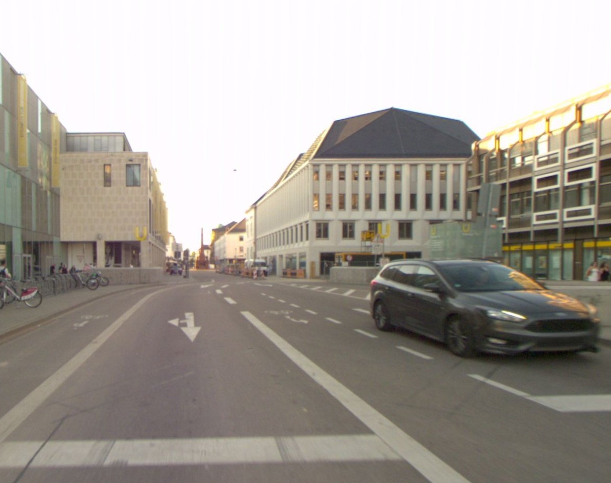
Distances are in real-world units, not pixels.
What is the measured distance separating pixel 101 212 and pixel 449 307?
4766 cm

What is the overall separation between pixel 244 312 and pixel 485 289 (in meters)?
7.13

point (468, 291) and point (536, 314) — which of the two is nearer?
point (536, 314)

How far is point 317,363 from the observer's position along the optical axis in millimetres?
7626

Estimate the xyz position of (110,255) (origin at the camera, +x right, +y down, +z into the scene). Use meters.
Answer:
(-22.94, 1.56, 51.86)

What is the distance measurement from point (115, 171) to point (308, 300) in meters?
38.6

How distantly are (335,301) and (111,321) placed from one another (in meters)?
8.50

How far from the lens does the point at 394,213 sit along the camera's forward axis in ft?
188

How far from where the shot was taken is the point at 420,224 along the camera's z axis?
57.9 meters

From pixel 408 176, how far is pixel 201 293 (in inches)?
1551

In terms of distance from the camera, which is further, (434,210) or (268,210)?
(268,210)

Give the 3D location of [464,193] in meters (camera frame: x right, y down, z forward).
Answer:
(16.37, -5.06, 59.27)

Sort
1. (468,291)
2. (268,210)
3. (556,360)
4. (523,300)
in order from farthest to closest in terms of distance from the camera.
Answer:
(268,210), (468,291), (523,300), (556,360)

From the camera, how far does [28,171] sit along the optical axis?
3481cm

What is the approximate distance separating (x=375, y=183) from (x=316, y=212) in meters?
7.18

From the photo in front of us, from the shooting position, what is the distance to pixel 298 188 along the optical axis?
6118 centimetres

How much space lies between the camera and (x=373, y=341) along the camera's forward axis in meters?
9.65

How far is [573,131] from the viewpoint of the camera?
39.7m

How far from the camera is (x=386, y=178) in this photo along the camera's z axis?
57375 millimetres

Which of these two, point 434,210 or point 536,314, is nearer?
point 536,314

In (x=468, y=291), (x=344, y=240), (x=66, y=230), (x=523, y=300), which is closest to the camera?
(x=523, y=300)

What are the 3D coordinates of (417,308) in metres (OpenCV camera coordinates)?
(1.79, 1.18, 8.89)

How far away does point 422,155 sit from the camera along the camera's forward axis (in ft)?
192
